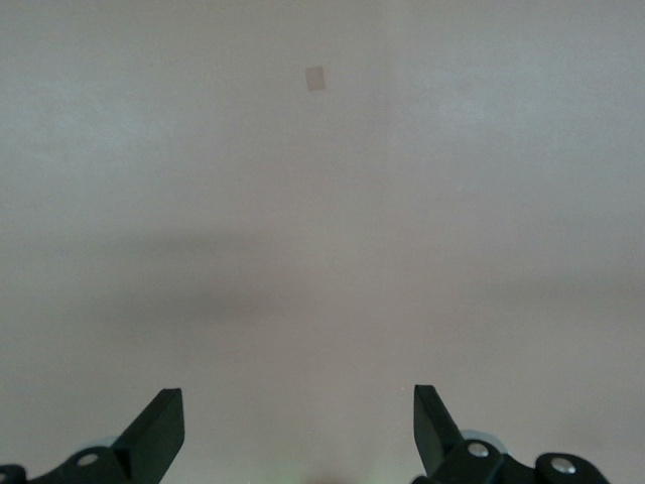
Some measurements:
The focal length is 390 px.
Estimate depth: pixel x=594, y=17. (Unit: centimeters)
49.0 centimeters

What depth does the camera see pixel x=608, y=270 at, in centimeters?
56.4 centimeters

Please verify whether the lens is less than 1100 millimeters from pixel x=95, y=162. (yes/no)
Yes

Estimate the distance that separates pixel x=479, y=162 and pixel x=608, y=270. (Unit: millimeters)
253 millimeters

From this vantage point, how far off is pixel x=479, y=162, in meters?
0.533 meters

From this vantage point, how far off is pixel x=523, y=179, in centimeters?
53.7 centimeters

